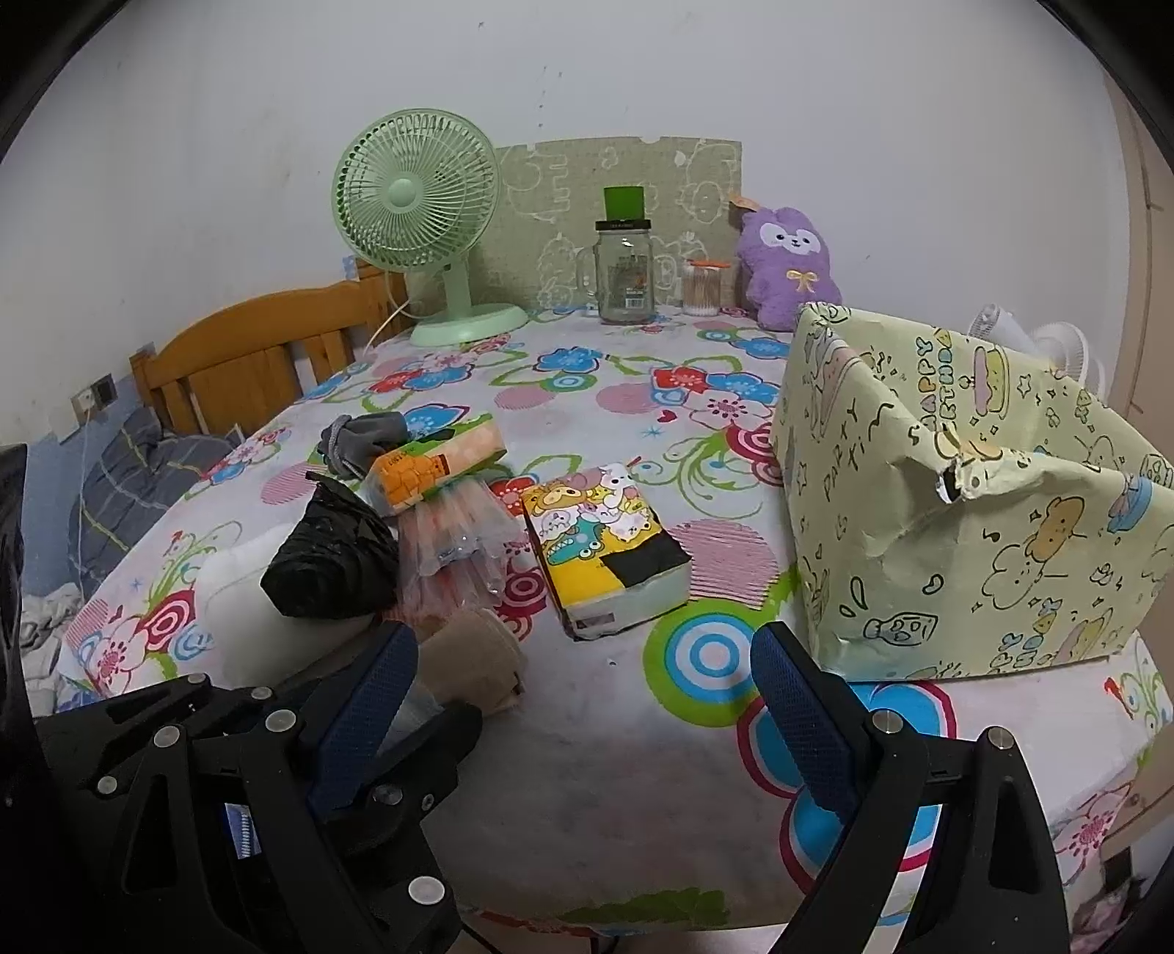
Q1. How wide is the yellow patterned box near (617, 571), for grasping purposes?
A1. Approx. 1.9 inches

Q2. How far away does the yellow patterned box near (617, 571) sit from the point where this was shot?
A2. Approx. 6.3 inches

